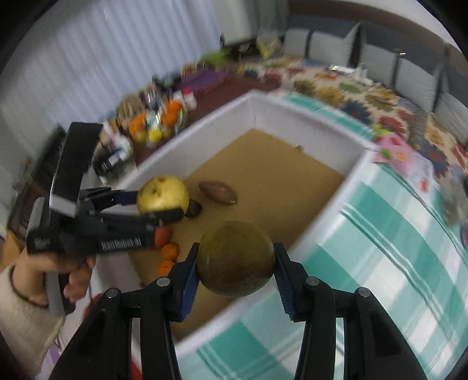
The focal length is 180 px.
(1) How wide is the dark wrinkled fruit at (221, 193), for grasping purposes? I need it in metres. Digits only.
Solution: 0.037
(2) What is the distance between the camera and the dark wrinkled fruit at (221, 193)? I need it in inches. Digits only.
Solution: 12.6
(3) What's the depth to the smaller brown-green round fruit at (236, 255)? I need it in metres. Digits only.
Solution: 0.090
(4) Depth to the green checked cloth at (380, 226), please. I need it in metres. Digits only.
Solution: 0.255
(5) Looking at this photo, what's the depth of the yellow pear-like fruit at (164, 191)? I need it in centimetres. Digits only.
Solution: 20.0
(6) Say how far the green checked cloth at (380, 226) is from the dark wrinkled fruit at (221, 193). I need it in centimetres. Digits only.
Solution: 31.0
